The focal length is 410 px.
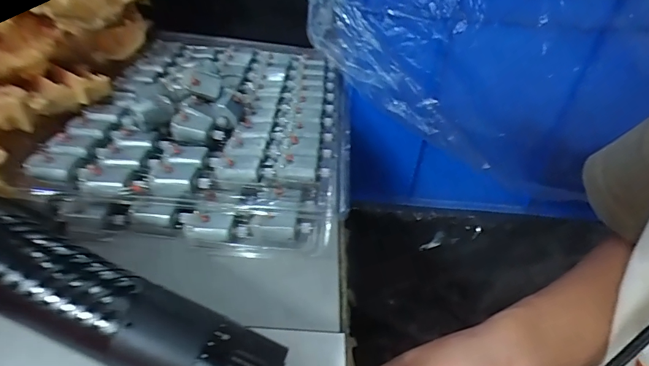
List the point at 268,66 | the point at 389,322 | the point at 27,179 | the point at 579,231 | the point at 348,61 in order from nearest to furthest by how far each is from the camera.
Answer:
1. the point at 27,179
2. the point at 348,61
3. the point at 268,66
4. the point at 579,231
5. the point at 389,322

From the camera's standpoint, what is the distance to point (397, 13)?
0.298m

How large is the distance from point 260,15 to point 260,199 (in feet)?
0.978

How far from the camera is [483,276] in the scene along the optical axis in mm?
467

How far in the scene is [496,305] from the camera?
1.662 ft

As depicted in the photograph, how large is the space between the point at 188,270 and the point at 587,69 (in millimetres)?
344

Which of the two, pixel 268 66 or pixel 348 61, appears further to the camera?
pixel 268 66

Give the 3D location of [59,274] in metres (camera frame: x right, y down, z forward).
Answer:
(-0.100, 0.035, 0.156)

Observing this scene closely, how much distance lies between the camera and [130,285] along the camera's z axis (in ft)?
0.537

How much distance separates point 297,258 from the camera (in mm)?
237

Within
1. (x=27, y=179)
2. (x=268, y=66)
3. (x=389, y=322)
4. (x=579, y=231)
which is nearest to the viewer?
(x=27, y=179)

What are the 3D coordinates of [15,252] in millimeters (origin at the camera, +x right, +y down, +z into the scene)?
(-118, 26, 157)

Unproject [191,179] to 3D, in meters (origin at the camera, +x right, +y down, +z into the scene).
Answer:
(-0.078, -0.002, 0.242)

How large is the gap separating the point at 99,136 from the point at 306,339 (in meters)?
0.191

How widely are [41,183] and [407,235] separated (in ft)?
1.075

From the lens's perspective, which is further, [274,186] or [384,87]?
[384,87]

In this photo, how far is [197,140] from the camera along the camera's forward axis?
0.277 meters

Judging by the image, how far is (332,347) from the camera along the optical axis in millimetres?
197

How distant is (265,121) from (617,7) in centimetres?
27.1

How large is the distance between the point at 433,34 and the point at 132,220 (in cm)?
23.7

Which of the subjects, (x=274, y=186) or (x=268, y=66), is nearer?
(x=274, y=186)

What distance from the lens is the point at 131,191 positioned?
23.3 centimetres

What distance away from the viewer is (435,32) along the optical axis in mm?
299
